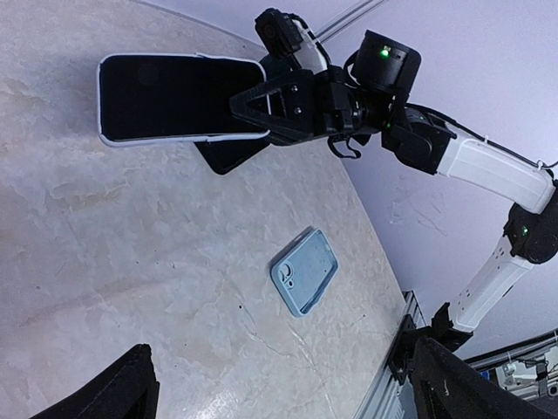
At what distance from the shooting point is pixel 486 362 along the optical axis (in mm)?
652

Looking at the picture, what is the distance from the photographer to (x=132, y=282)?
0.230 metres

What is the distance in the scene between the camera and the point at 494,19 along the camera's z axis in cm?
52.8

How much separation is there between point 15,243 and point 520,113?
88.5 centimetres

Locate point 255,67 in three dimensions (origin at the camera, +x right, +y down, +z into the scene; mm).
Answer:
(-23, -132, 266)

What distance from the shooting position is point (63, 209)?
0.669 feet

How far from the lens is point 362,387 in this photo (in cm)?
41.3

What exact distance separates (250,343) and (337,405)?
174 millimetres

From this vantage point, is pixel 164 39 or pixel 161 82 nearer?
pixel 161 82

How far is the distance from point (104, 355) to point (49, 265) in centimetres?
7.7

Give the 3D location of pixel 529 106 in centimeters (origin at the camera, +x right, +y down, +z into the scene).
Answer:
(58.9, -24.5, 53.0)

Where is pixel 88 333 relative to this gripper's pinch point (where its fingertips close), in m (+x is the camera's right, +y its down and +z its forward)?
(-0.141, 0.039, 0.088)

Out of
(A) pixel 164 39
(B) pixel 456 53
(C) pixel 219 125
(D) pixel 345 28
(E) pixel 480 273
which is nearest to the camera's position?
(C) pixel 219 125

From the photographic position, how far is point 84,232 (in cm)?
21.2

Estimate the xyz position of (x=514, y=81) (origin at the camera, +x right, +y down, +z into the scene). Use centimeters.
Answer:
(55.9, -30.5, 53.9)

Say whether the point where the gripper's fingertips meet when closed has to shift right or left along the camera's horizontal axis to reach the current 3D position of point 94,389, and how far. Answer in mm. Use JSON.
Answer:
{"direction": "left", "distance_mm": 50}

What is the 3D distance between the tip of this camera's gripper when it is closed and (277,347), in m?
0.252

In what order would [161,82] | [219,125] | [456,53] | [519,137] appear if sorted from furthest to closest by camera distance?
[456,53], [519,137], [219,125], [161,82]

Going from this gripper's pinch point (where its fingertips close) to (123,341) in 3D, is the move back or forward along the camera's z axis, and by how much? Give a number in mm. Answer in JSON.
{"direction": "forward", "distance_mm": 106}

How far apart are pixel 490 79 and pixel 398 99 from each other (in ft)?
1.625

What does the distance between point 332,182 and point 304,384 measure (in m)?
0.415

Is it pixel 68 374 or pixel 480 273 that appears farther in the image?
pixel 480 273

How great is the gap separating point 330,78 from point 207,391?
302mm

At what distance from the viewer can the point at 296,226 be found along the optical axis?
0.457m

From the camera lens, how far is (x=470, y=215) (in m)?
0.655

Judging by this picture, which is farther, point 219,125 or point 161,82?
point 219,125

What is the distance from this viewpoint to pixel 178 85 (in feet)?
0.731
